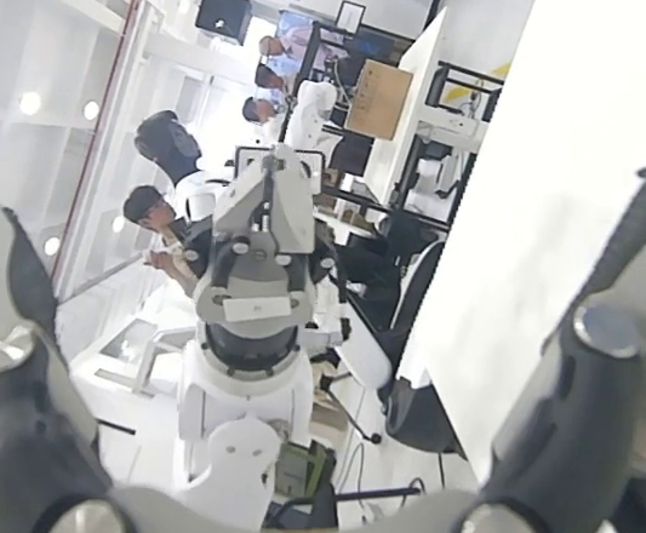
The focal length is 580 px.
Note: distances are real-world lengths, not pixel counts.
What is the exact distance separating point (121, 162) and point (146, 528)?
5594 millimetres

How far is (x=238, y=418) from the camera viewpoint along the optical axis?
400 mm

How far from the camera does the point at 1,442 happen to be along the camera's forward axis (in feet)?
0.243

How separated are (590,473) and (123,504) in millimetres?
57

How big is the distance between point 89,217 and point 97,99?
1130 millimetres

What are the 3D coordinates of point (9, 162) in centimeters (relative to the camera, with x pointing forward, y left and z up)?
(417.5, 246.0, 84.4)

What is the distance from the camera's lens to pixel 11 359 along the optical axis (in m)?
0.084

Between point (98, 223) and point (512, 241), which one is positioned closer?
point (512, 241)

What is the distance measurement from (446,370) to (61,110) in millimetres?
4832

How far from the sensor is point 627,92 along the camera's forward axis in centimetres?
33.6

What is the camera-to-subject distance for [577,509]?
0.235ft

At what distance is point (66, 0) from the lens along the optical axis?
12.775ft

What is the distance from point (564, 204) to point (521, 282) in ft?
0.218

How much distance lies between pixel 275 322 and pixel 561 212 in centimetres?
21.1

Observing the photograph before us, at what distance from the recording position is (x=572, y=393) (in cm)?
7.7

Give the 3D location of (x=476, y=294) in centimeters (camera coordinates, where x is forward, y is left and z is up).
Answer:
(49.7, -13.9, -1.9)

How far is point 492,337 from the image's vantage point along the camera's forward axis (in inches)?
17.27

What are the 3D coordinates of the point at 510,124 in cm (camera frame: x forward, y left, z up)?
(54.3, -19.4, 14.9)

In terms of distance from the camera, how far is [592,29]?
41.2cm
